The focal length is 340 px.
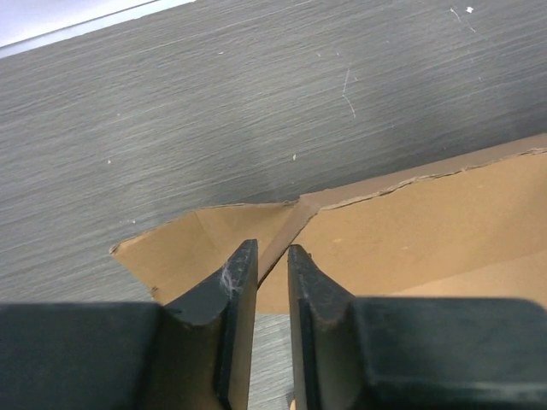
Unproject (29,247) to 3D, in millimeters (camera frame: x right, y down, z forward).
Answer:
(-263, 44, 355)

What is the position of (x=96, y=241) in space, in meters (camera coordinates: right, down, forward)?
(-0.190, 0.037, 0.354)

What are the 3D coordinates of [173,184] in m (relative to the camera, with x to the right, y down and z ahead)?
(-0.108, -0.024, 0.359)

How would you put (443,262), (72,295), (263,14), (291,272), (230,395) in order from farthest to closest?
(263,14), (72,295), (443,262), (291,272), (230,395)

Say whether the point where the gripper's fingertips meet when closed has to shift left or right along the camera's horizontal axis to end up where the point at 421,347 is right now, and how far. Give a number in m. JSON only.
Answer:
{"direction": "right", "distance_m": 0.017}

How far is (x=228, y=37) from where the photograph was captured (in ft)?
1.235

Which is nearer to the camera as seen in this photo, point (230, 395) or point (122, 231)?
point (230, 395)

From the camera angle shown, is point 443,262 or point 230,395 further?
point 443,262

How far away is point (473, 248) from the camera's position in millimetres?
297

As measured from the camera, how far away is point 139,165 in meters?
0.362

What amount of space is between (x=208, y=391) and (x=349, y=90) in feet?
1.173

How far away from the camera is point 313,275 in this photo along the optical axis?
0.333 ft

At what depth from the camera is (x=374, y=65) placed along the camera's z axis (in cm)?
36.9

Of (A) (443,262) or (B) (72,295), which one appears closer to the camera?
(A) (443,262)

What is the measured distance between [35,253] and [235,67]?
29.6 cm

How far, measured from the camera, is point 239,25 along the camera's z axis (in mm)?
378

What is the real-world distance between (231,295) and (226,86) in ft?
1.072

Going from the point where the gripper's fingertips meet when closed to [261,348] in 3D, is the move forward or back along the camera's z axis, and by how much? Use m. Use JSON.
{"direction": "forward", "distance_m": 0.189}

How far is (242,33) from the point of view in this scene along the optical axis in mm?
377

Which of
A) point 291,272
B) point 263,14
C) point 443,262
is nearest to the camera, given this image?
point 291,272

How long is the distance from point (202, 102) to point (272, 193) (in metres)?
0.127

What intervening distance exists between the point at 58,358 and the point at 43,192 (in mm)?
404

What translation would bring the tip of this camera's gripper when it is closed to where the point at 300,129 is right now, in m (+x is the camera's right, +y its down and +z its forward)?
(0.031, -0.100, 0.213)

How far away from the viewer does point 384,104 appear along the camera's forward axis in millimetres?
364

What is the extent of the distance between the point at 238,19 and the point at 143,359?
415 mm

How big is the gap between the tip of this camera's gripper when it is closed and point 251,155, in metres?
0.224

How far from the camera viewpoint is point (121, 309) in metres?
0.035
